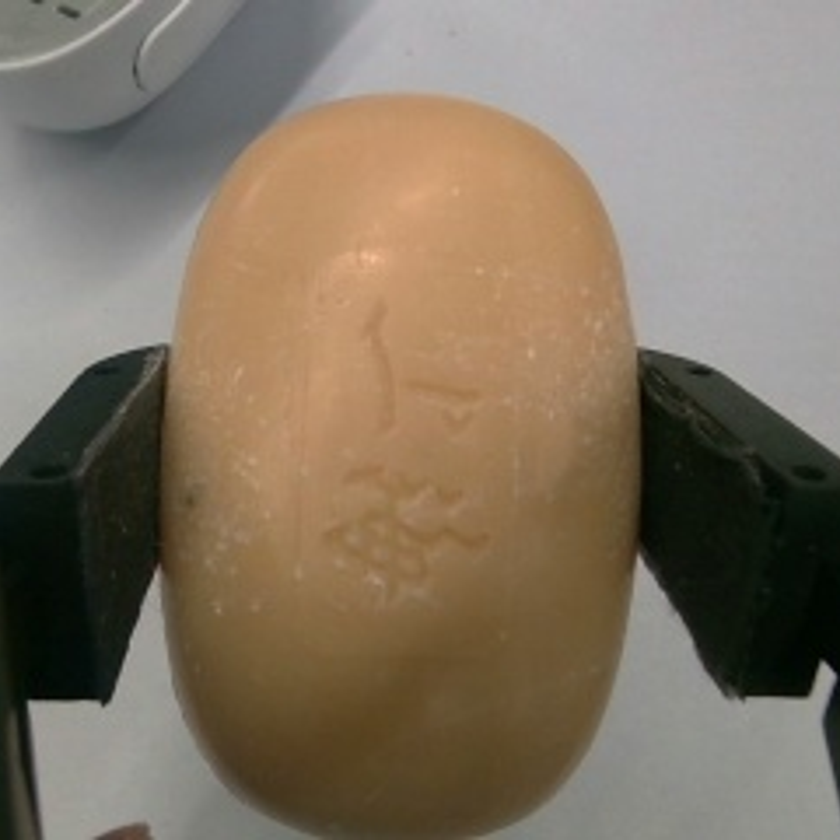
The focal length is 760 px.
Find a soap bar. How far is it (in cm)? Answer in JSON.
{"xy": [400, 432], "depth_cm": 8.1}
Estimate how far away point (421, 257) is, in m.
0.085
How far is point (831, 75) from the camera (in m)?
0.218
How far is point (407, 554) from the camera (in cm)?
8.0
